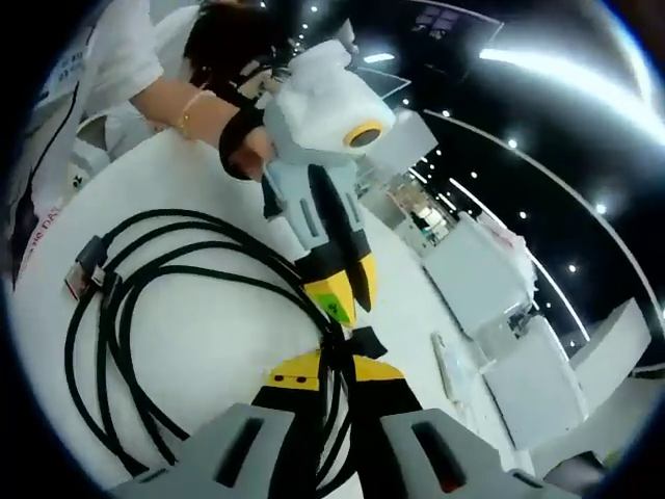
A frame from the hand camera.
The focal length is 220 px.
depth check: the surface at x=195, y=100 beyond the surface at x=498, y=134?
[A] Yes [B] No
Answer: B
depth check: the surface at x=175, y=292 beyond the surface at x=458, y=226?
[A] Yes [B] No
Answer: B
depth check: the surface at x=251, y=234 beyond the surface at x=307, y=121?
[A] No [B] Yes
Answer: B
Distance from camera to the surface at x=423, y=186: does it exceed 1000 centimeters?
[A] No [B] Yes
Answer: A
